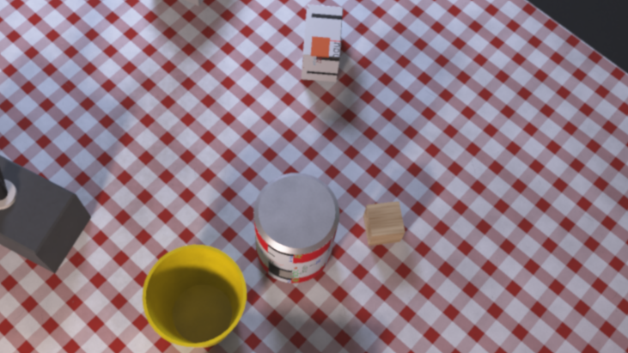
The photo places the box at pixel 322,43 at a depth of 80.0cm.
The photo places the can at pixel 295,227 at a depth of 66.5cm.
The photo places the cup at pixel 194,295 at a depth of 74.6cm.
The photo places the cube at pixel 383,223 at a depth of 75.2cm.
